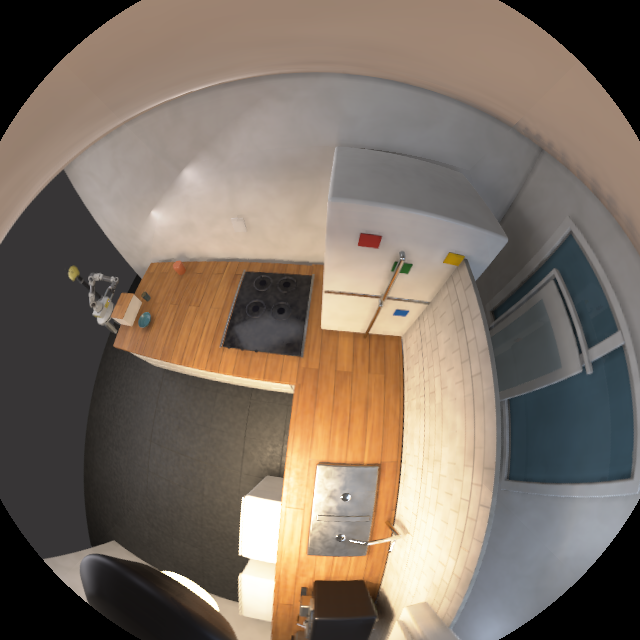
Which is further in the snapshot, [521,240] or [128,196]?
[128,196]

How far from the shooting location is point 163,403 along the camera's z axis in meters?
2.269

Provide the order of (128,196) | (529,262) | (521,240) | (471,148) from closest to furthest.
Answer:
(471,148) < (529,262) < (521,240) < (128,196)

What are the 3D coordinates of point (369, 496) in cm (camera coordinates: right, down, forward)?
(35.0, 124.8, 118.7)

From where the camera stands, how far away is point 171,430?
6.953 feet

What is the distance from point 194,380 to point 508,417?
330.3cm

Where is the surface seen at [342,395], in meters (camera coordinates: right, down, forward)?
(0.167, 0.562, 1.574)

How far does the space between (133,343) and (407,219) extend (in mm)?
2530

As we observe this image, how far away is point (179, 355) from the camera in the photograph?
167.0 centimetres

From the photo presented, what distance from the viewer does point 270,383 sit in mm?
1905

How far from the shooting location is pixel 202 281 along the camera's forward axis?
6.678 ft

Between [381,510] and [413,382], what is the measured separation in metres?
1.016

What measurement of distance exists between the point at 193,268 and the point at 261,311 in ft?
3.436

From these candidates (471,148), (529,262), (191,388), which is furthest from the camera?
(191,388)

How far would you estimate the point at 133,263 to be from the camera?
7.671ft

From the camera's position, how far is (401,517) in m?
1.024

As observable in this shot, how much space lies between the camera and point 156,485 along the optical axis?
1728mm

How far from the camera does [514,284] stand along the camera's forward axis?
120.6 centimetres

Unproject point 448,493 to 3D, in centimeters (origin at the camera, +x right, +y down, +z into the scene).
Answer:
(60.9, 82.2, 69.1)

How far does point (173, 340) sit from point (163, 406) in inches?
50.99

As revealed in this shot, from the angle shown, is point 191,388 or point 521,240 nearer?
point 521,240

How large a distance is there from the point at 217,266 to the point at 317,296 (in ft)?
3.721

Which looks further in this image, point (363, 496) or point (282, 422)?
point (282, 422)
